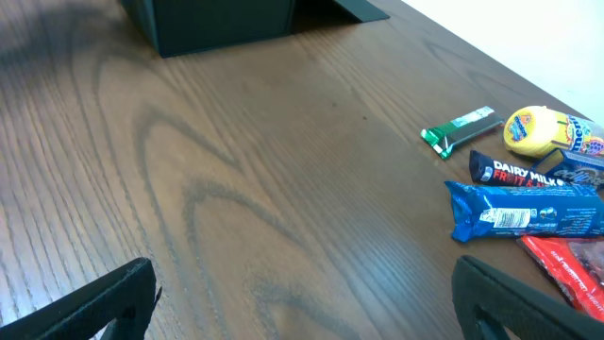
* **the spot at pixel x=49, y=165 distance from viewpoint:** 23.1 centimetres
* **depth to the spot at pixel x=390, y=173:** 30.3 centimetres
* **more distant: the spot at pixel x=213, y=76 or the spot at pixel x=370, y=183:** the spot at pixel x=213, y=76
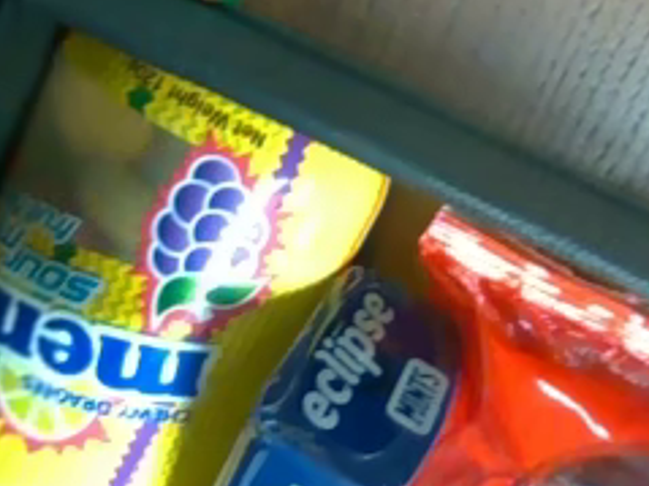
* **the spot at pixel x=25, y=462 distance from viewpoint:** 13.0 centimetres
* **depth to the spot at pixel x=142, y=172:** 12.1 centimetres
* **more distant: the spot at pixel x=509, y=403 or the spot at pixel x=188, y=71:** the spot at pixel x=509, y=403
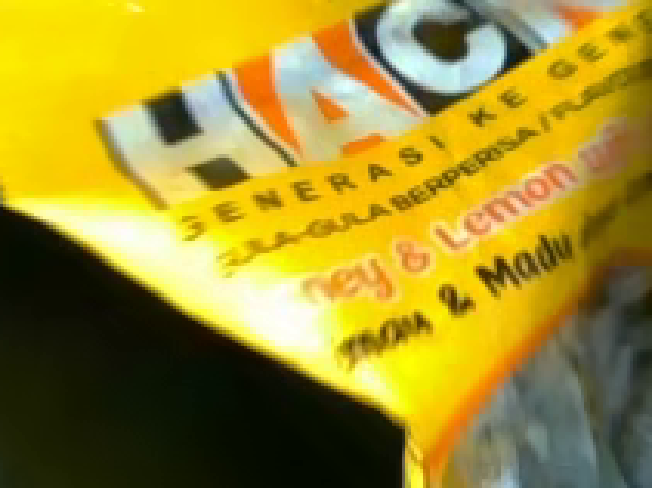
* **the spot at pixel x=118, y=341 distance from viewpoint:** 16.1 centimetres
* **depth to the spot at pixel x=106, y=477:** 14.3 centimetres
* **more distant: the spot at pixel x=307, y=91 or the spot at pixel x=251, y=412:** the spot at pixel x=251, y=412
